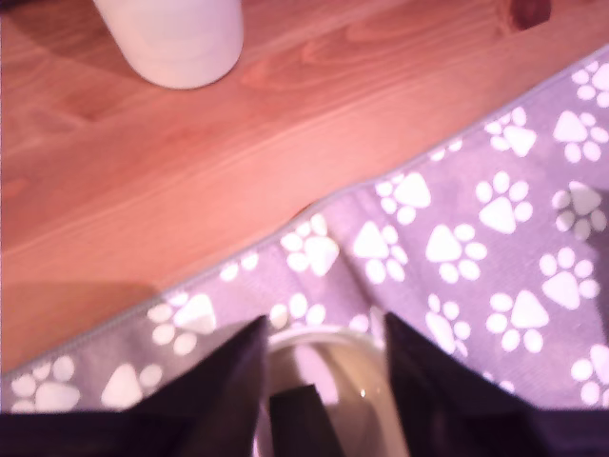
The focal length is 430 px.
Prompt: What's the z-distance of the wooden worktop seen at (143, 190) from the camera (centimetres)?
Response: Somewhere near 23.1 centimetres.

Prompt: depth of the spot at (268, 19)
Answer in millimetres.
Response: Depth: 259 millimetres.

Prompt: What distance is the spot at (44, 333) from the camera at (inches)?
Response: It's about 8.3 inches away.

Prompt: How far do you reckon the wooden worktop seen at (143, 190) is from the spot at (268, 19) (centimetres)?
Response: Roughly 12.6 centimetres.

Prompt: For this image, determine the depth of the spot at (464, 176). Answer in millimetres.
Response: Its depth is about 240 millimetres.

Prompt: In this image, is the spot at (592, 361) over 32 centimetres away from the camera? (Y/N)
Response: N

